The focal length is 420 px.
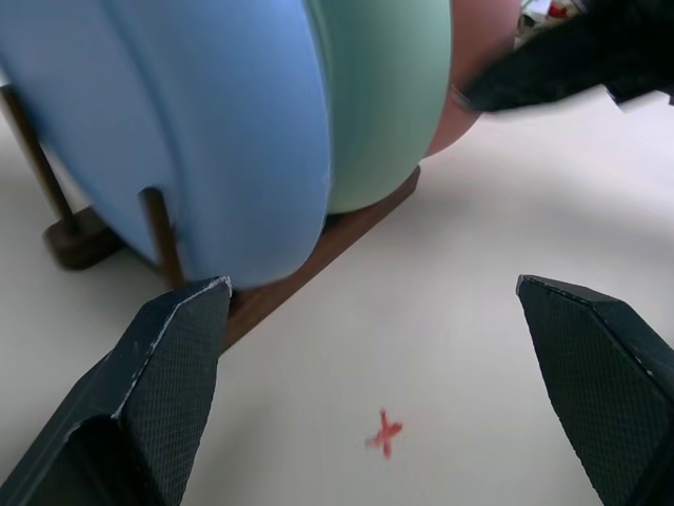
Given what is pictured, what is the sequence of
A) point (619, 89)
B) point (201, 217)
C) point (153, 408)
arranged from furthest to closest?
point (619, 89), point (201, 217), point (153, 408)

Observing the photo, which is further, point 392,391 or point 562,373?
point 392,391

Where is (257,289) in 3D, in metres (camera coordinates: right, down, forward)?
(-0.040, 0.018, 0.211)

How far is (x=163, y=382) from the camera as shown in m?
0.065

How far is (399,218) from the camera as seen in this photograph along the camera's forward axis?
291 millimetres

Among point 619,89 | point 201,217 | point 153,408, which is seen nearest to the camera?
point 153,408

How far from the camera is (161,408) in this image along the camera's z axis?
0.065 metres

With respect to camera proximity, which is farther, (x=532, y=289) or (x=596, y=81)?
(x=596, y=81)

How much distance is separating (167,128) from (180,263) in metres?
0.071

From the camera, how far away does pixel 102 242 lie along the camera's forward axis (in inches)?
9.00

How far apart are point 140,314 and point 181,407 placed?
0.058 ft

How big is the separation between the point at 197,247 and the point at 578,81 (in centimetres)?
16.5

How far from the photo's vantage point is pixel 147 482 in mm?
60

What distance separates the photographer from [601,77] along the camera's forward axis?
0.546 ft

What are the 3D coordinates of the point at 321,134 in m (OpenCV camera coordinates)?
(-0.004, -0.032, 0.110)

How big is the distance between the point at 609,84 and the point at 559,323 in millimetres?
140

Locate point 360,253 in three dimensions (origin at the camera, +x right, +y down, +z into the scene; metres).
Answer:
(0.015, -0.001, 0.263)

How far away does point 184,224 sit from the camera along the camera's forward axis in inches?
5.70

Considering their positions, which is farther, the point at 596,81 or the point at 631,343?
the point at 596,81

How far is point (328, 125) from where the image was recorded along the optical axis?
11.1 centimetres

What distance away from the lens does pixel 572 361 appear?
0.078 meters

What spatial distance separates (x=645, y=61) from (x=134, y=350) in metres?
0.203

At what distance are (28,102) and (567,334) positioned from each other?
218 mm
